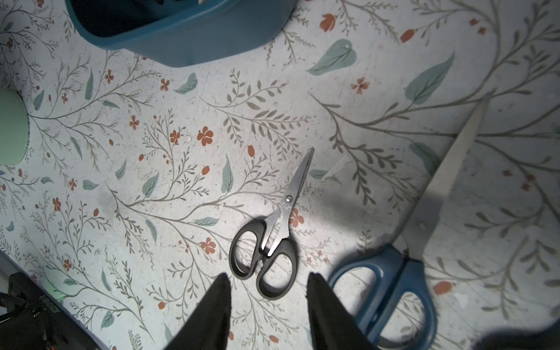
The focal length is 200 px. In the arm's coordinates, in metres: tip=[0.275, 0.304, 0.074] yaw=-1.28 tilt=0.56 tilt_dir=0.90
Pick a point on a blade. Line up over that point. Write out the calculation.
Blade: pixel (423, 221)
Where the gripper would land: (300, 239)
Offset right in the picture: about 0.078 m
Offset up in the picture: about 0.021 m
Picture right, in the arm's axes = (cos(yaw), sin(yaw)) = (cos(-1.28), sin(-1.28)) = (0.287, -0.958)
Picture up, in the arm's axes = (-sin(yaw), cos(yaw)) = (0.958, 0.287)
Move = offset right * picture right + offset up * picture up = 0.078 * (0.287, -0.958) + 0.021 * (0.958, 0.287) = (0.043, -0.069) m
Target = tip + move = (0.275, 0.304) + (0.043, -0.069) = (0.318, 0.235) m
Length of the move = sqrt(0.043^2 + (-0.069)^2) = 0.081 m
Already lined up (within 0.02 m)? 0.081 >= 0.02, so no
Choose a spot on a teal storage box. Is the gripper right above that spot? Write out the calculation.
Teal storage box: pixel (183, 33)
Where the gripper would land: (300, 239)
Offset right in the picture: about -0.056 m
Offset up in the picture: about 0.125 m
Picture right, in the arm's axes = (cos(yaw), sin(yaw)) = (cos(-1.28), sin(-1.28)) = (0.287, -0.958)
Picture up, in the arm's axes = (-sin(yaw), cos(yaw)) = (0.958, 0.287)
Move = offset right * picture right + offset up * picture up = -0.056 * (0.287, -0.958) + 0.125 * (0.958, 0.287) = (0.104, 0.090) m
Target = tip + move = (0.275, 0.304) + (0.104, 0.090) = (0.379, 0.394) m
Length of the move = sqrt(0.104^2 + 0.090^2) = 0.138 m
Lined up (within 0.02 m)? 0.138 >= 0.02, so no
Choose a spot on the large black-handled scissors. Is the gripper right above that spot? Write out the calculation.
Large black-handled scissors: pixel (273, 244)
Where the gripper would land: (300, 239)
Offset right in the picture: about -0.021 m
Offset up in the picture: about -0.005 m
Picture right, in the arm's axes = (cos(yaw), sin(yaw)) = (cos(-1.28), sin(-1.28)) = (0.287, -0.958)
Picture up, in the arm's axes = (-sin(yaw), cos(yaw)) = (0.958, 0.287)
Move = offset right * picture right + offset up * picture up = -0.021 * (0.287, -0.958) + (-0.005) * (0.958, 0.287) = (-0.011, 0.019) m
Target = tip + move = (0.275, 0.304) + (-0.011, 0.019) = (0.264, 0.323) m
Length of the move = sqrt((-0.011)^2 + 0.019^2) = 0.022 m
Lined up (within 0.02 m)? 0.022 >= 0.02, so no
